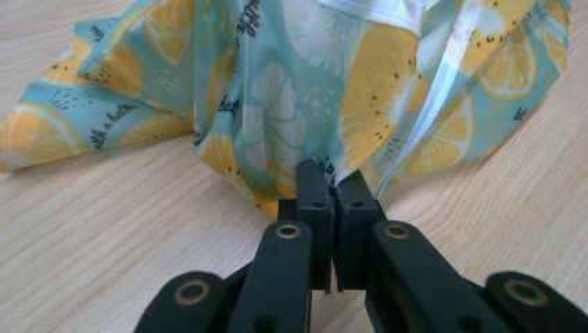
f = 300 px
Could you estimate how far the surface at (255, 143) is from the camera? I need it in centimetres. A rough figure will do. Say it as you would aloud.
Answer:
Nine centimetres
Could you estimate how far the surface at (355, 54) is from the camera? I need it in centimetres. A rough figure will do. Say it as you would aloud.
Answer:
Ten centimetres
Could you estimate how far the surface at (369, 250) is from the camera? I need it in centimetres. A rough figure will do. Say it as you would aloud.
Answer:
Seven centimetres
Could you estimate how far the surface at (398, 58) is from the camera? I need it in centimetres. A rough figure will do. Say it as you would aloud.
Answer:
Ten centimetres
